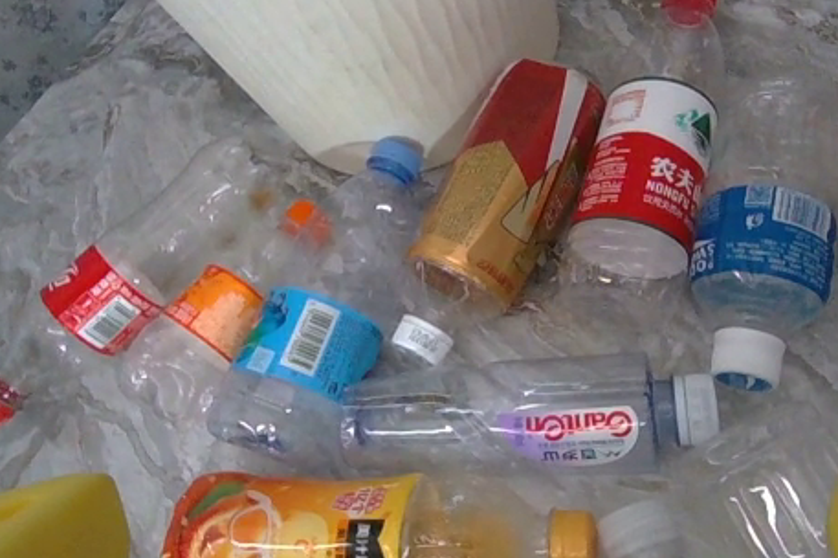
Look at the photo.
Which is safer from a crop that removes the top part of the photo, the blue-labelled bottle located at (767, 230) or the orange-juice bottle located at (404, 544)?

The orange-juice bottle.

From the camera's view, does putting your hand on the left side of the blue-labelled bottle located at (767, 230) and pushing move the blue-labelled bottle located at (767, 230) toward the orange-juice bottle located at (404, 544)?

No.

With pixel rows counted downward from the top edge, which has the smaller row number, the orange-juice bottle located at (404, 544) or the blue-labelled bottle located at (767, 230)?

The blue-labelled bottle.

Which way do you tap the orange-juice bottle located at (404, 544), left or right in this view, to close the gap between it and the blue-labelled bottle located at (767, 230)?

Right.

